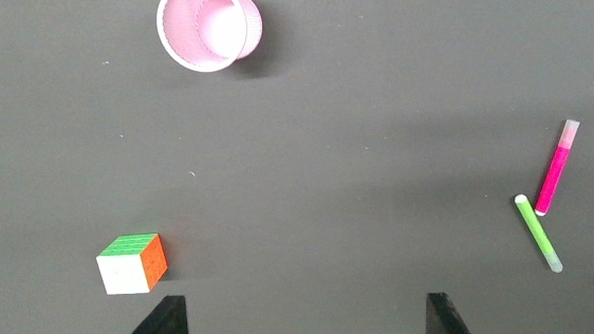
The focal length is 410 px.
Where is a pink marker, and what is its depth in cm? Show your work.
Location: (567, 140)
Edge pixels: (539, 215), (573, 121)
Apparent span = sqrt((573 - 539)^2 + (215 - 121)^2) = 100 px
Physical span: about 13.0 cm
Depth = focal length * physical span / apparent span = 410 * 13.0 / 100 = 53.3 cm
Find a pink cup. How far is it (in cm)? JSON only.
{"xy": [209, 24], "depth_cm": 49.5}
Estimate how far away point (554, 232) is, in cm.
56.7
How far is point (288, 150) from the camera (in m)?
0.547
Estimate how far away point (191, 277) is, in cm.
61.8
